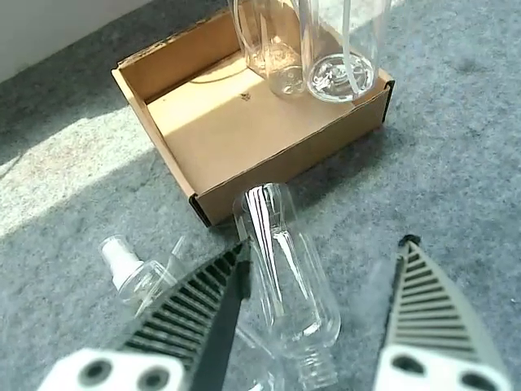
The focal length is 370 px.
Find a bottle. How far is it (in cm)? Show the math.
Location: (301, 311)
Opposite edges: (260, 295), (325, 276)
Size in the image = √((325 - 260)² + (295 - 276)²) = 68 px
True size ≈ 4.1 cm
Depth = focal length × true size / size in the image = 370 × 4.1 / 68 = 22.3 cm
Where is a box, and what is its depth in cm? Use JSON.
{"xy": [226, 138], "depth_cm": 28.6}
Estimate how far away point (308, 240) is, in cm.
23.5
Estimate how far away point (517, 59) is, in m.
0.28
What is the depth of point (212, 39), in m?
0.32
